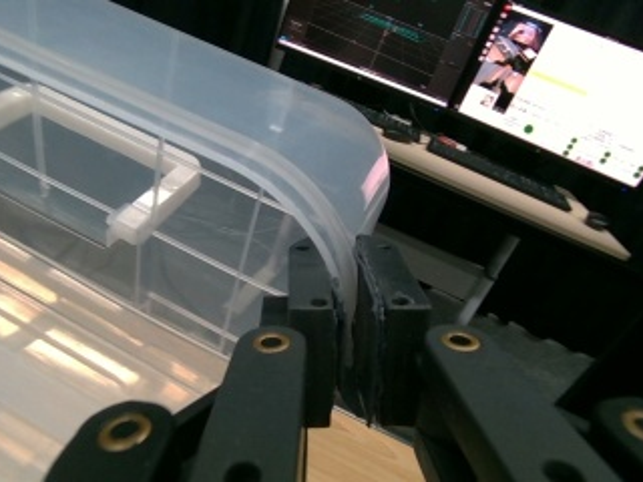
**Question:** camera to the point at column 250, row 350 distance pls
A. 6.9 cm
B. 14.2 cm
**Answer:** A

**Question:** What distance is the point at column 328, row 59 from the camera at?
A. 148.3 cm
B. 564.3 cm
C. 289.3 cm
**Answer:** A

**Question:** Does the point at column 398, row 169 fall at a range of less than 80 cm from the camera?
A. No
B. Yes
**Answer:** A

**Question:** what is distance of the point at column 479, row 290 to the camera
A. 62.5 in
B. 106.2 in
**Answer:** A

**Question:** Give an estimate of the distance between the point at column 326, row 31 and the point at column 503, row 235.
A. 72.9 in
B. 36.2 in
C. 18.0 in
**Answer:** B

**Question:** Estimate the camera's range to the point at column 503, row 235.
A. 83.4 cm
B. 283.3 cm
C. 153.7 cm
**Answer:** C

